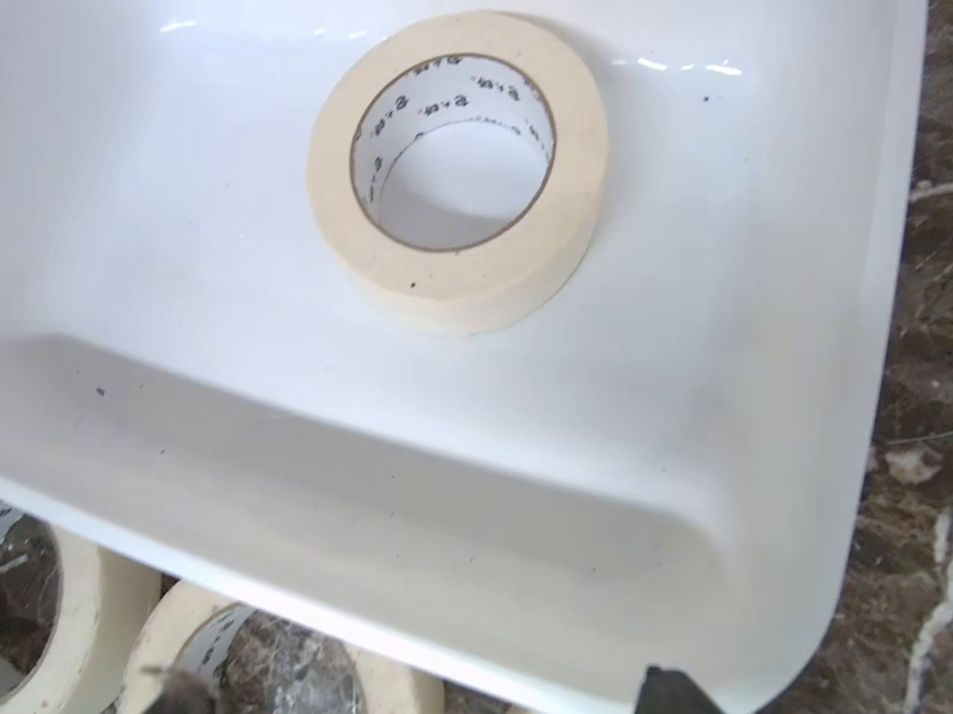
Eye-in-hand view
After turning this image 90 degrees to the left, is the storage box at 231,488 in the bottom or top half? bottom
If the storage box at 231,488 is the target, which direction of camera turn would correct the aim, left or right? left
